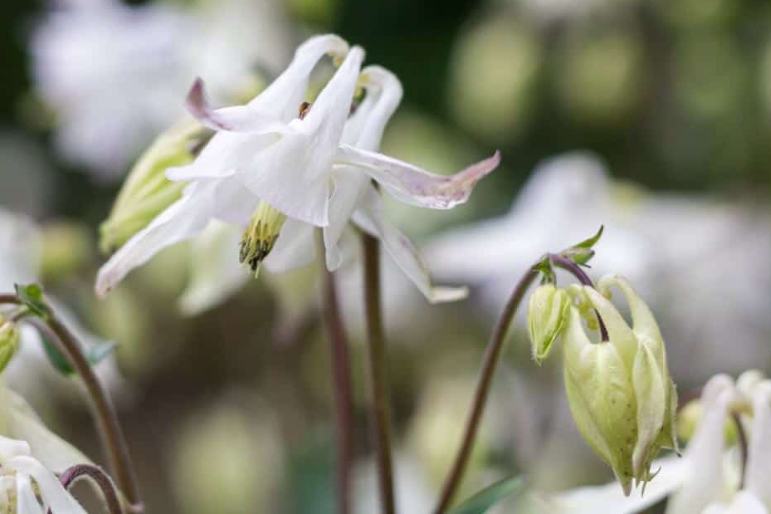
The straight-line distance between the pink-tinged petal @ column 418, row 178 and the small green leaflet @ column 65, row 363 is 7 cm.
Along its longest axis, the white columbine flower @ column 298, row 173 measures 5 cm.
The actual distance between the unopened flower bud @ column 620, row 387 and the white columbine flower @ column 298, row 173 is close to 5 cm.
